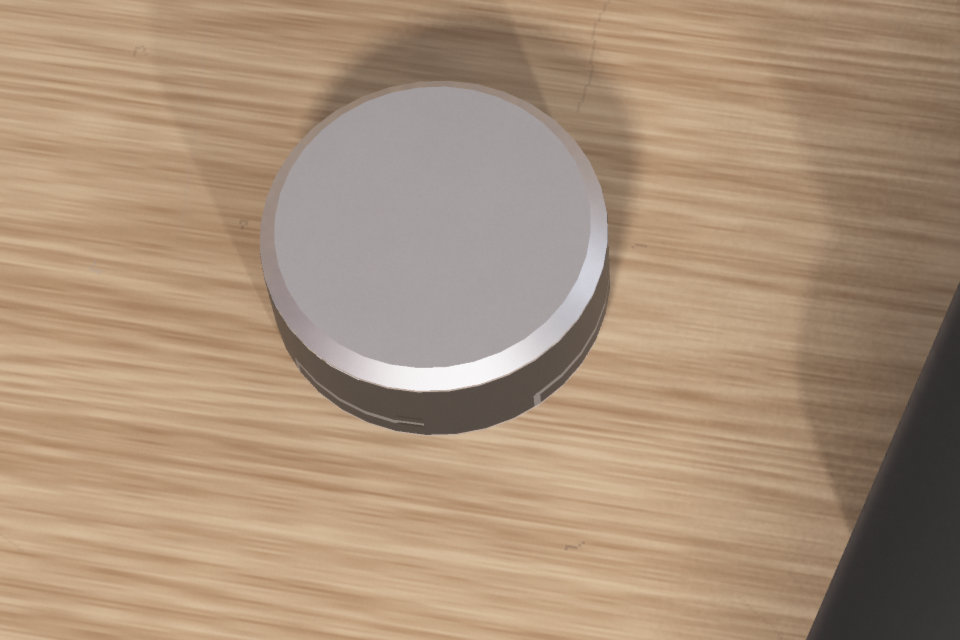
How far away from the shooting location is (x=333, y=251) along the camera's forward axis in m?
0.733

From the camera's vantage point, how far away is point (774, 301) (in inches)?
29.89

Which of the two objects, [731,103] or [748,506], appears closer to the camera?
[748,506]

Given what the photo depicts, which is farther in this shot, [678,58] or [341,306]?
[678,58]

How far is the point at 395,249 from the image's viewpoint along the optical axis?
0.732 m

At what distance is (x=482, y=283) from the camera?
727mm

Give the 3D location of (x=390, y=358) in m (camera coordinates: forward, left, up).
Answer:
(0.720, 0.021, -0.009)

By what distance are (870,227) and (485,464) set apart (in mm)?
116

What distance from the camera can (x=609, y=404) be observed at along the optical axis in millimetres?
749

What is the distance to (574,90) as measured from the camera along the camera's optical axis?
0.789 meters

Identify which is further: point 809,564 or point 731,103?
point 731,103

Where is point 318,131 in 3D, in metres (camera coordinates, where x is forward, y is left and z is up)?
(0.748, 0.040, 0.047)

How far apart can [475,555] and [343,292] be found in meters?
0.071

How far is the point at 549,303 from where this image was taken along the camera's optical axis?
0.723m

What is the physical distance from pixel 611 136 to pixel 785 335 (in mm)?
72

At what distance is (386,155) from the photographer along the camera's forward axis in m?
0.744
